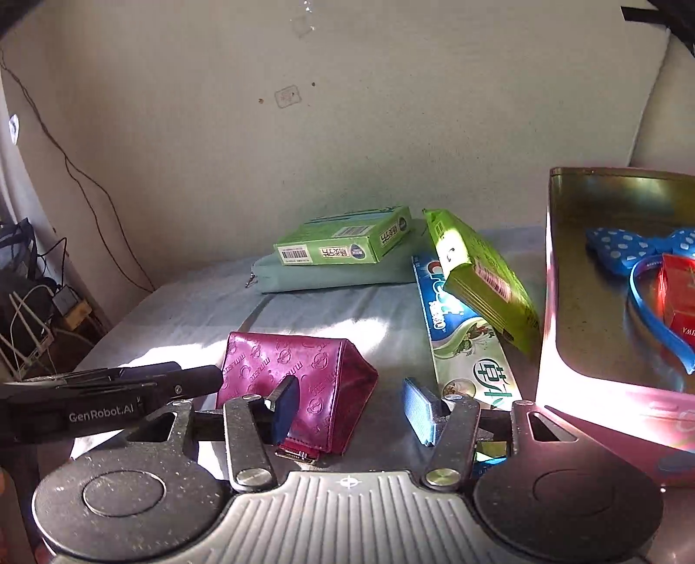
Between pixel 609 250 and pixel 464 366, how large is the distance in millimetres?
173

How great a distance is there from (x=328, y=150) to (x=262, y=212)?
143 mm

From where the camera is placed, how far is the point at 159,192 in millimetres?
496

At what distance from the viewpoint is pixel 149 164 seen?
46.2 centimetres

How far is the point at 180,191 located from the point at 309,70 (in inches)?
12.09

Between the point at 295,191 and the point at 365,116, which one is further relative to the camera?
the point at 295,191

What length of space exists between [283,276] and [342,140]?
0.17 metres

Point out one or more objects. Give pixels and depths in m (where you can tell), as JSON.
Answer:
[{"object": "teal pouch", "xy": [330, 273], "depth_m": 0.301}, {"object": "green packet", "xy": [482, 278], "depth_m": 0.154}, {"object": "red box", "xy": [680, 300]}, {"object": "toothpaste box", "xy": [461, 343], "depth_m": 0.161}, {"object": "blue dotted bow", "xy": [630, 247]}, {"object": "green box", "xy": [348, 243], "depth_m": 0.254}]

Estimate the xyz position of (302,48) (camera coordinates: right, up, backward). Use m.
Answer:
(-0.046, 0.278, -0.274)

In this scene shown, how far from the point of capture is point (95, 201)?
0.57 metres

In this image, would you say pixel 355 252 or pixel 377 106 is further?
pixel 377 106

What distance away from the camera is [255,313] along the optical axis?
1.056 ft

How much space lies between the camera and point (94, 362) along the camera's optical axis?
0.38 m

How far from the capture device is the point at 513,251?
0.27 metres

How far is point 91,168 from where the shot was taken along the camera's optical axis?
0.53 meters

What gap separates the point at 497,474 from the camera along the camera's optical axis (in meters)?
0.05

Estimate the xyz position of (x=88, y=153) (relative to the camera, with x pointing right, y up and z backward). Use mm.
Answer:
(-569, 338, -501)

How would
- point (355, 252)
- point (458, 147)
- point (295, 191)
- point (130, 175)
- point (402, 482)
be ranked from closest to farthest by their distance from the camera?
point (402, 482) < point (355, 252) < point (458, 147) < point (295, 191) < point (130, 175)
